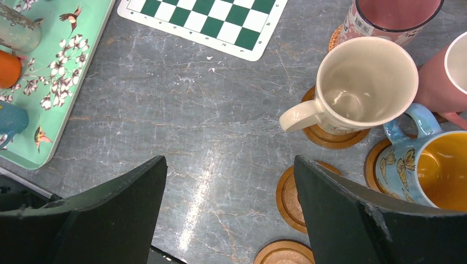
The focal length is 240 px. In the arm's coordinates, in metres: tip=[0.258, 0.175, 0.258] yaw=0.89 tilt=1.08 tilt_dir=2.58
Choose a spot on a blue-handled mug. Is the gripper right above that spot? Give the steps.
Blue-handled mug: pixel (435, 160)
Going straight down, the gripper lands at: (266, 170)
Offset right in the picture ≈ 0.231 m
Offset up in the picture ≈ 0.009 m
Picture right, in the arm's axes = (cos(yaw), sin(yaw)) = (cos(0.89), sin(0.89)) = (0.629, 0.777)
Picture up, in the arm's axes = (-sin(yaw), cos(yaw)) = (-0.777, 0.629)
Move = offset right × picture right + offset up × picture up = 0.231 × (0.629, 0.777) + 0.009 × (-0.777, 0.629) = (0.138, 0.185) m
New position = tip + move = (0.258, 0.175) + (0.138, 0.185) = (0.396, 0.360) m
Distance to move = √(0.138² + 0.185²) = 0.231 m
Lined up (within 0.02 m)? 0.231 ≥ 0.02, so no
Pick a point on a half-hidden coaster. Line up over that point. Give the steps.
Half-hidden coaster: pixel (331, 141)
Going straight down, the gripper lands at: (266, 170)
Offset right in the picture ≈ 0.100 m
Offset up in the picture ≈ 0.041 m
Picture right, in the arm's axes = (cos(yaw), sin(yaw)) = (cos(0.89), sin(0.89)) = (0.629, 0.777)
Picture up, in the arm's axes = (-sin(yaw), cos(yaw)) = (-0.777, 0.629)
Move = offset right × picture right + offset up × picture up = 0.100 × (0.629, 0.777) + 0.041 × (-0.777, 0.629) = (0.031, 0.103) m
New position = tip + move = (0.258, 0.175) + (0.031, 0.103) = (0.289, 0.278) m
Distance to move = √(0.031² + 0.103²) = 0.108 m
Lined up already (within 0.02 m)? 0.108 ≥ 0.02, so no
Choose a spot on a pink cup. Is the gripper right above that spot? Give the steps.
Pink cup: pixel (390, 19)
Going straight down, the gripper lands at: (266, 170)
Offset right in the picture ≈ 0.179 m
Offset up in the picture ≈ 0.199 m
Picture right, in the arm's axes = (cos(yaw), sin(yaw)) = (cos(0.89), sin(0.89)) = (0.629, 0.777)
Picture up, in the arm's axes = (-sin(yaw), cos(yaw)) = (-0.777, 0.629)
Move = offset right × picture right + offset up × picture up = 0.179 × (0.629, 0.777) + 0.199 × (-0.777, 0.629) = (-0.042, 0.264) m
New position = tip + move = (0.258, 0.175) + (-0.042, 0.264) = (0.216, 0.439) m
Distance to move = √((-0.042)² + 0.264²) = 0.267 m
Lined up (within 0.02 m)? 0.267 ≥ 0.02, so no
